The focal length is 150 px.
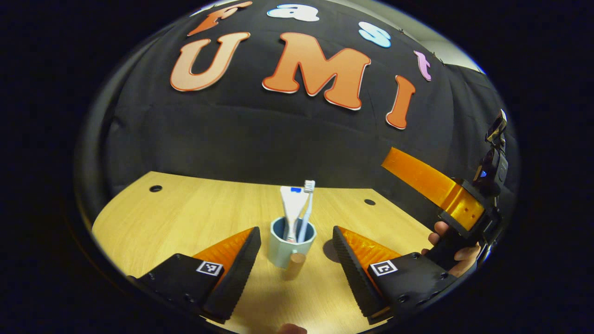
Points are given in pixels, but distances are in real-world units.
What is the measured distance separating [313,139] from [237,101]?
319 mm

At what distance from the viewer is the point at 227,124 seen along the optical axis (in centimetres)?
45.5

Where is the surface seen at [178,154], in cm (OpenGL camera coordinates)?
(-46.9, 7.1, -45.7)

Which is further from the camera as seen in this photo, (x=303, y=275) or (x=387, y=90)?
(x=387, y=90)

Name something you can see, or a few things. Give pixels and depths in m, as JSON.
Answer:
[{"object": "wooden handle", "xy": [295, 263], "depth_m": 0.159}, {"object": "white toothpaste tube", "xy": [292, 206], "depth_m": 0.240}, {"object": "pale blue cup", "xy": [284, 246], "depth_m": 0.205}, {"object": "wooden desktop", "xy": [195, 213], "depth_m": 0.337}]

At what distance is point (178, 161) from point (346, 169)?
0.738m

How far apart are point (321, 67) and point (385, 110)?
363 mm

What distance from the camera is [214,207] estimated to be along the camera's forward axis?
39.3cm

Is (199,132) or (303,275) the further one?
(199,132)

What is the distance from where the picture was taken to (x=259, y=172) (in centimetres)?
57.1

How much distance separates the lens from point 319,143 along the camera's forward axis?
0.559 metres

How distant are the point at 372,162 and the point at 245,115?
2.015 ft

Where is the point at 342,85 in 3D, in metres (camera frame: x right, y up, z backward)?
(0.175, 0.362, -0.451)

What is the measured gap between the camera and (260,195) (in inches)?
20.62

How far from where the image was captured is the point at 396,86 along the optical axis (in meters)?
0.481

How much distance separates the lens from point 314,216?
453mm

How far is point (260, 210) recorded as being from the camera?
0.437 m

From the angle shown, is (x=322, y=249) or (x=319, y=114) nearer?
(x=322, y=249)
